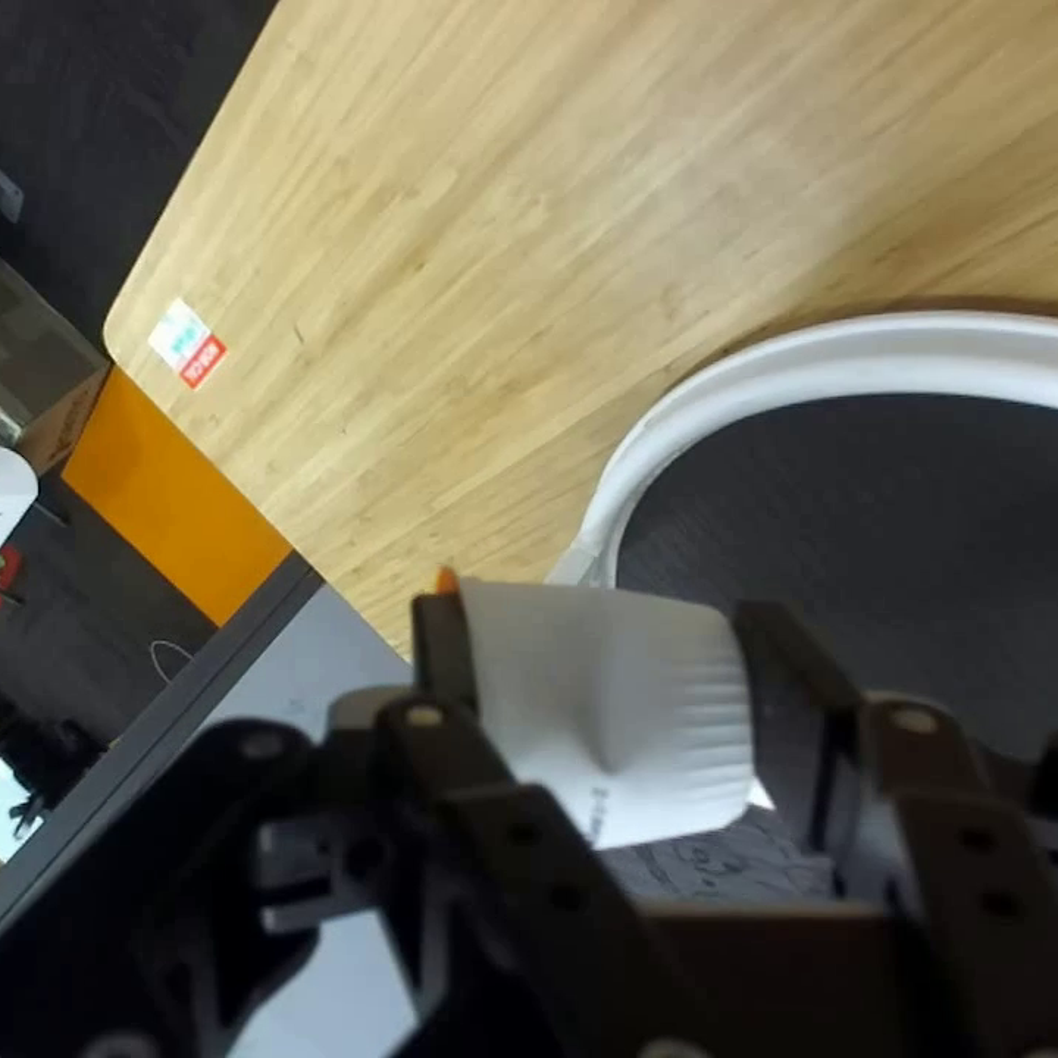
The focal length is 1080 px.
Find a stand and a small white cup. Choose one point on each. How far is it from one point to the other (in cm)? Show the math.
Stand: at (942, 351), depth ≈ 31.5 cm
Small white cup: at (604, 707), depth ≈ 16.0 cm
Gap across the image ≈ 14.9 cm
Depth gap = 31.5 − 16.0 = 15.5 cm
Distance = √(gap across the image² + depth gap²) = √(14.9² + 15.5²) = 21.5 cm
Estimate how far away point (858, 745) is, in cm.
12.4
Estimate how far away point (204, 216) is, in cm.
49.6
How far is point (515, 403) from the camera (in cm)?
45.9
